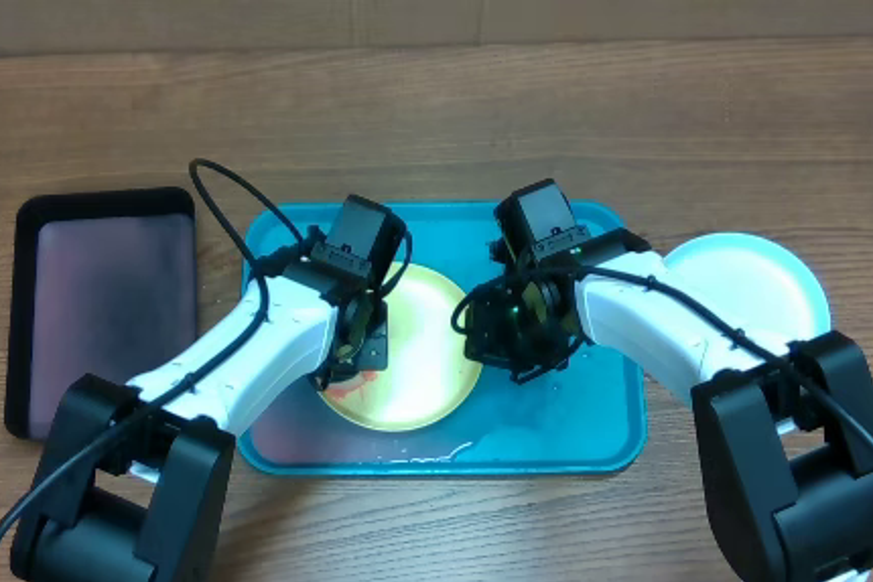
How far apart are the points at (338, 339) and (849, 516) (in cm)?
35.1
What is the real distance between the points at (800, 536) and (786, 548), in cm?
1.0
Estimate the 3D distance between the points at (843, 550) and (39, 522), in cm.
43.4
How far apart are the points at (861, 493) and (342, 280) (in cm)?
35.3
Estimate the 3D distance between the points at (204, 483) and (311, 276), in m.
0.22
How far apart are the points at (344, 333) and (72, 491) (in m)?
0.26
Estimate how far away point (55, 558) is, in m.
0.49
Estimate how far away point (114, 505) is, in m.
0.51
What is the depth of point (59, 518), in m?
0.48
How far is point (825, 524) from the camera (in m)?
0.50
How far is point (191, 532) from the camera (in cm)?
47.4
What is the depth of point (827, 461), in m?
0.52
